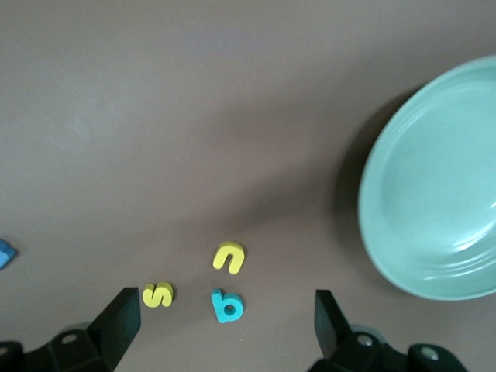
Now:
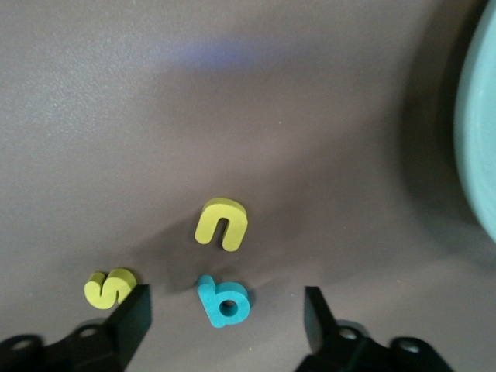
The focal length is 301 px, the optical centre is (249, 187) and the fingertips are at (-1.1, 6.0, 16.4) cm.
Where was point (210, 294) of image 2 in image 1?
[218, 300]
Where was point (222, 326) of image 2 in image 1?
[224, 322]
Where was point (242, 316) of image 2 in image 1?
[238, 316]
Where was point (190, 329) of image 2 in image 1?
[203, 324]
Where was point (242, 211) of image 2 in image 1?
[241, 250]
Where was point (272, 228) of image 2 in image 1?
[259, 261]
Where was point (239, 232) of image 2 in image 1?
[239, 263]
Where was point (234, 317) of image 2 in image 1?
[232, 316]
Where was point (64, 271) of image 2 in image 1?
[131, 282]
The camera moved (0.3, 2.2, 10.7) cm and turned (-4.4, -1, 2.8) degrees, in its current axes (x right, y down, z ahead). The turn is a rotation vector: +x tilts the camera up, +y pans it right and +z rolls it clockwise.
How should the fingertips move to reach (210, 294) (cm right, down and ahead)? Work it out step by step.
In image 1: (218, 300)
Lens distortion: small, but the point shifts too little to triangulate reliably
Depth ~ 16.2 cm
Right of the camera = (x - centre x) * depth / focal length = (210 - 249) * 16.2 / 301 = -2.1 cm
Down from the camera = (y - centre y) * depth / focal length = (294 - 187) * 16.2 / 301 = 5.8 cm
Offset = (right, down, depth) - fingertips = (-2.1, 5.8, 16.2) - (-1.1, 6.0, 16.4) = (-1.0, -0.2, -0.2) cm
Between the fingers? yes
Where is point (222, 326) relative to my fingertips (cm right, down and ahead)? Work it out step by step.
In image 1: (224, 322)
Lens distortion: small
With the camera's turn undone = (224, 322) rotated by (4.4, 1, -2.8) degrees = (236, 296)
Disparity in y = 296 - 326 = -30 px
Pixels from centre = 296 - 187 = 109 px
Depth = (focal length * move down - pixels from centre * move ahead) / disparity = (301 * 2.2 - 109 * 10.7) / (-30) = (662.2 - 1166.3) / (-30) = -504.1 / (-30) = 16.8 cm
Right of the camera = (x - centre x) * depth / focal length = (222 - 249) * 16.8 / 301 = -1.5 cm
Down from the camera = (y - centre y) * depth / focal length = (326 - 187) * 16.8 / 301 = 7.8 cm
Offset = (right, down, depth) - fingertips = (-1.5, 7.8, 16.8) - (-1.1, 6.0, 16.4) = (-0.4, 1.8, 0.4) cm
Between the fingers? no
